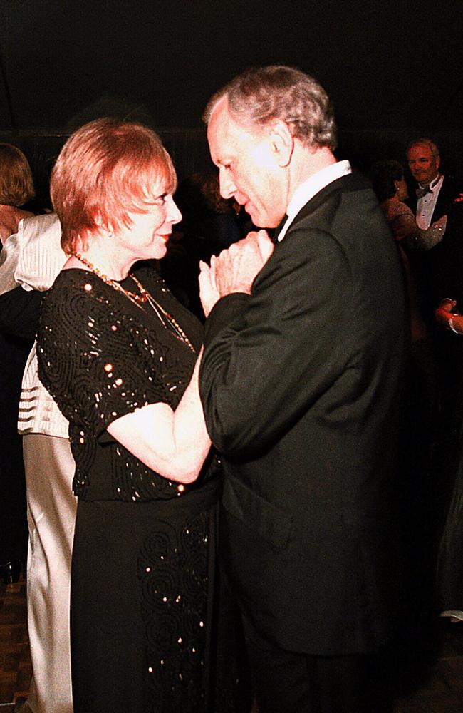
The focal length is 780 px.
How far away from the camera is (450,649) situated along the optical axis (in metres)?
2.70

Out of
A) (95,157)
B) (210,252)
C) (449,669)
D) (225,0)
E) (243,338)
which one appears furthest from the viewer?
(225,0)

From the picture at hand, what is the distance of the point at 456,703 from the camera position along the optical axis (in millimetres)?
2354

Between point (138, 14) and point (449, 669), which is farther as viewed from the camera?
point (138, 14)

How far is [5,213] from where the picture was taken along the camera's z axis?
2.78m

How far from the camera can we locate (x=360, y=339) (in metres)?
1.30

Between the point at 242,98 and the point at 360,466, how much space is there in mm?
697

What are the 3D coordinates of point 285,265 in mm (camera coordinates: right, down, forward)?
(87, -146, 1248)

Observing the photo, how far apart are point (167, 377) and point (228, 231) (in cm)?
235

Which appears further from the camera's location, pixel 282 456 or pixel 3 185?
pixel 3 185

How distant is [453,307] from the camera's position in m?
2.91

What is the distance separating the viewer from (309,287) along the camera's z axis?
48.8 inches

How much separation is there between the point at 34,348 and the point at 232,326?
1.02 m

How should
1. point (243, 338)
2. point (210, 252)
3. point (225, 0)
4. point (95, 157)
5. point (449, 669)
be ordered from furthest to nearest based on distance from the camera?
point (225, 0) > point (210, 252) > point (449, 669) > point (95, 157) > point (243, 338)

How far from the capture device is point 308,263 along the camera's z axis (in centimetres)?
124

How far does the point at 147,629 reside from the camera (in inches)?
59.7

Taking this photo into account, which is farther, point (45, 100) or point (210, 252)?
point (45, 100)

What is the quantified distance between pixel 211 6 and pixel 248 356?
15.2 feet

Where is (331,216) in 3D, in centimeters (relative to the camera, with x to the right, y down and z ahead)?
(17, -23, 130)

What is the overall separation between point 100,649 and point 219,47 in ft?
16.0

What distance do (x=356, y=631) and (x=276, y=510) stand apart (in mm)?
267

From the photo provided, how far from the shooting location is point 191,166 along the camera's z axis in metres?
6.47

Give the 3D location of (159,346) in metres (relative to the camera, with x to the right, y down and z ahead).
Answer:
(-0.14, -0.02, 1.52)
